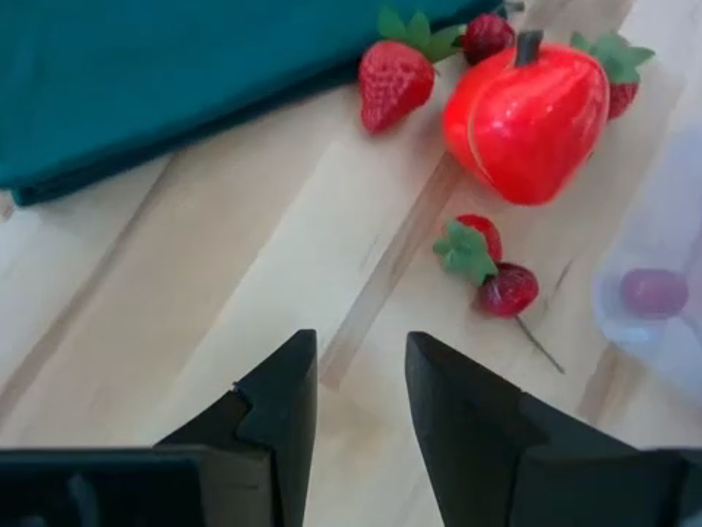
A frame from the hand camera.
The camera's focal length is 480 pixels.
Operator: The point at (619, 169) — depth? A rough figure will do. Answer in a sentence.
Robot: Its depth is about 0.23 m.
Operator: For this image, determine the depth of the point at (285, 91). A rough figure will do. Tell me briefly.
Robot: Looks like 0.20 m.
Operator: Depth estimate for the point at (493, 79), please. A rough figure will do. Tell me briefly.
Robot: 0.18 m.
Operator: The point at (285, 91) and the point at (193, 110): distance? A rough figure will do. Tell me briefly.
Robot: Looks like 0.04 m.
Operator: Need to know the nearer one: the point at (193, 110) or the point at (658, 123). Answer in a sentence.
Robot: The point at (193, 110) is the nearer one.
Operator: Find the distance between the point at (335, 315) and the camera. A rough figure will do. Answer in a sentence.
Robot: That's 0.19 m.
